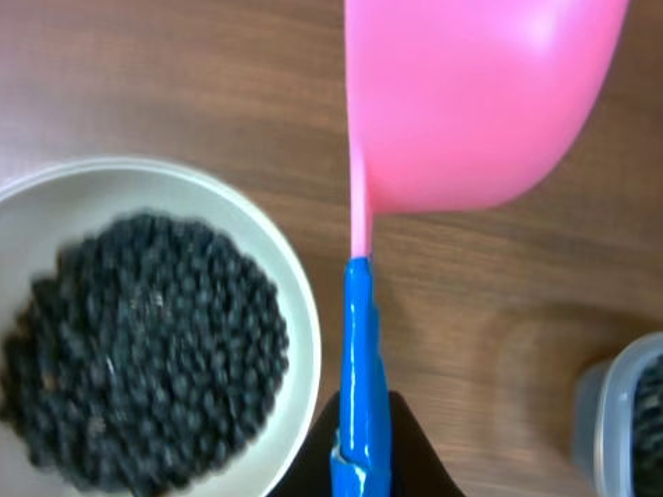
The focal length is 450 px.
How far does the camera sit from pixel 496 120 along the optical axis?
0.275 ft

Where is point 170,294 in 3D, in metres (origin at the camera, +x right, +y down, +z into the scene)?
(-0.083, 0.024, 0.242)

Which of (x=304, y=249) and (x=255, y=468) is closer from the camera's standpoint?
(x=255, y=468)

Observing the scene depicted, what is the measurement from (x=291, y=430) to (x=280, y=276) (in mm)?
73

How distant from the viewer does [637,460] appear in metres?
0.26

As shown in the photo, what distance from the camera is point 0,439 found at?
217 mm

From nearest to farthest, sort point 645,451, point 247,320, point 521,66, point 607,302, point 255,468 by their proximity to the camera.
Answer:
point 521,66 < point 255,468 < point 247,320 < point 645,451 < point 607,302

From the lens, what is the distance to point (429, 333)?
29.5cm

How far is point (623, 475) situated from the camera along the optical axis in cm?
21.2

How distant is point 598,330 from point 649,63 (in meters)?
0.22

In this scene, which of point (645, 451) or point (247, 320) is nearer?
point (247, 320)

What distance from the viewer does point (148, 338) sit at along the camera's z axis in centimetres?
23.7

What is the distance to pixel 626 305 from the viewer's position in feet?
1.00

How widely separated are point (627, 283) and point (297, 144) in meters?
0.26

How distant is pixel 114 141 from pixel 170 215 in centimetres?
10.7

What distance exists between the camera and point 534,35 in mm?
79

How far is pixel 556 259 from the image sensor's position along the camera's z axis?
30.8 cm

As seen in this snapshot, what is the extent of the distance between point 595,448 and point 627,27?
329 mm

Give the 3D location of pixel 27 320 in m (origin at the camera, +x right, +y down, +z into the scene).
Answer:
(-0.148, 0.035, 0.233)

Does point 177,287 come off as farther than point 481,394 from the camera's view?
No

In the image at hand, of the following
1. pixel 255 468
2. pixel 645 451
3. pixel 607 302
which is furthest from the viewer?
pixel 607 302

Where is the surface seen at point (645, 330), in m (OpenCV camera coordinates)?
(0.223, 0.058, 0.301)

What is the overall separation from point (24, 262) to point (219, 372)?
107 millimetres
